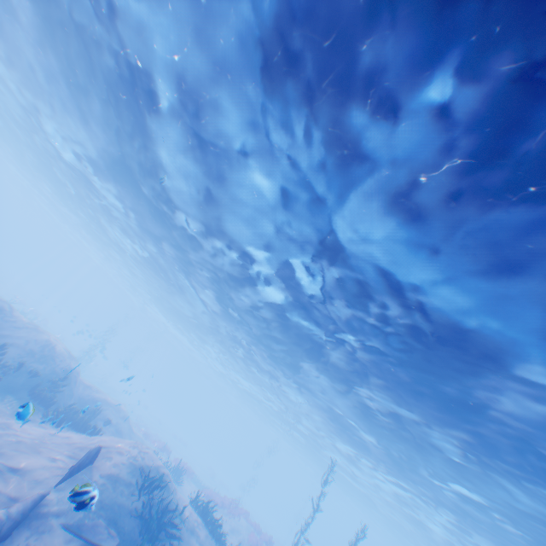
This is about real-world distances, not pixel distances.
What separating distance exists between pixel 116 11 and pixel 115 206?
17561mm

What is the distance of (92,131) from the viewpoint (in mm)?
16844

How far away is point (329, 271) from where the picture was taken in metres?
11.0

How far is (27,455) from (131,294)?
190 feet

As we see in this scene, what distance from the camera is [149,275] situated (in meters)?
34.8

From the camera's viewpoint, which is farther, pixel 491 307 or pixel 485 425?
pixel 485 425

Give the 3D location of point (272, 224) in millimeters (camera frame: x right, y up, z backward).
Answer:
(-18, 2006, -11359)

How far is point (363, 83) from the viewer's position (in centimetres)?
596

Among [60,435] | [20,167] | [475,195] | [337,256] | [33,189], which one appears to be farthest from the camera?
[33,189]

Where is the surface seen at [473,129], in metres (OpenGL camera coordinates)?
(3.88, 2.79, -5.29)

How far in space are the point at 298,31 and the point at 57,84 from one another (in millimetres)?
16891

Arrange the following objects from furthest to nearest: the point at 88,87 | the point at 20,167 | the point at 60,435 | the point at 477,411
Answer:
1. the point at 20,167
2. the point at 88,87
3. the point at 60,435
4. the point at 477,411

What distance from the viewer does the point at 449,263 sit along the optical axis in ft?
24.4

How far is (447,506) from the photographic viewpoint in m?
20.1

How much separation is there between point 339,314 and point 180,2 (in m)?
12.0

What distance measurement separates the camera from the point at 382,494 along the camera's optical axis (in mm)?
31438

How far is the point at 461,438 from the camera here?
1288 centimetres

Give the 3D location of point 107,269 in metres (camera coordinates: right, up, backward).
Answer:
(-35.79, 0.83, -59.19)

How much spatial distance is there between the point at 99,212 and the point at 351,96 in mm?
31472

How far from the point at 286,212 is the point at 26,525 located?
12.0m

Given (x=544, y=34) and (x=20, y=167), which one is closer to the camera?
(x=544, y=34)

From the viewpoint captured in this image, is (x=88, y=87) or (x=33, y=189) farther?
(x=33, y=189)

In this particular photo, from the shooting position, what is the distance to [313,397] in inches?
941
